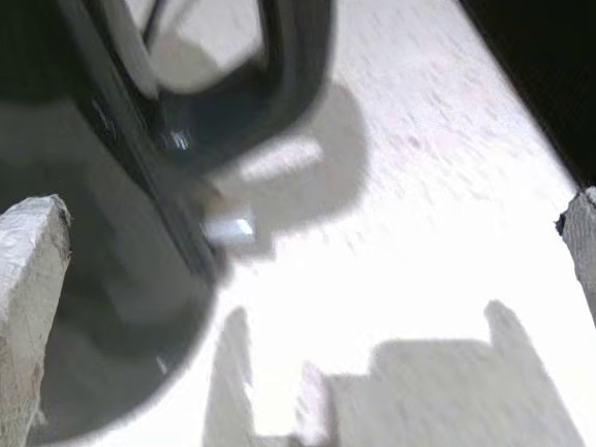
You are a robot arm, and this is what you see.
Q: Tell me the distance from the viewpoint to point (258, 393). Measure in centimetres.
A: 26.8 centimetres
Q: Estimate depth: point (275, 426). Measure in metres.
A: 0.260 metres
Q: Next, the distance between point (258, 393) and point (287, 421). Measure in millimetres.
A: 16 millimetres
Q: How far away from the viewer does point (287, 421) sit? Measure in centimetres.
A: 26.1 centimetres
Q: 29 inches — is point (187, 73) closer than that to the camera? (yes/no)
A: yes
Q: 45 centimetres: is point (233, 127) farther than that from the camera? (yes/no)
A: no
